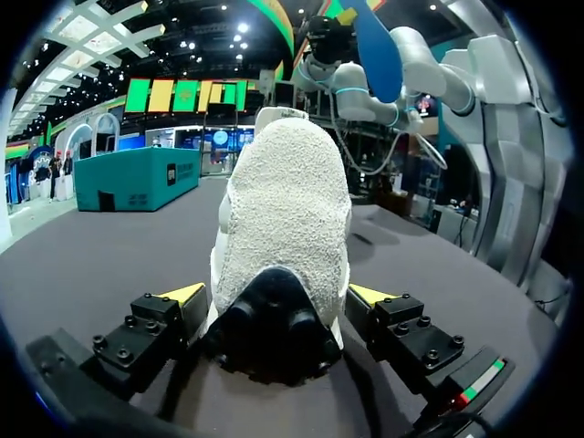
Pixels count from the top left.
**Question:** What's the distance to the spot at (373,190) from the camera position, in centimeters? Digits only.
**Answer:** 280

**Question:** How far away does the spot at (249,109) sit from the point where this was shot, in centimeters? Digits only.
**Answer:** 562

**Question:** From the viewpoint of this shot, is the spot at (436,315) under 24 centimetres away?
**Answer:** yep

**Question:** Estimate the camera's range to the spot at (367,326). [centimeters] Digits only.
**Answer:** 8

**Question:** In this picture, how far from the camera is the spot at (180,283), in centimeters? Digits only.
**Answer:** 16

**Question:** Pick the farther one: the spot at (173,194) or the spot at (216,78).
**Answer:** spot at (216,78)

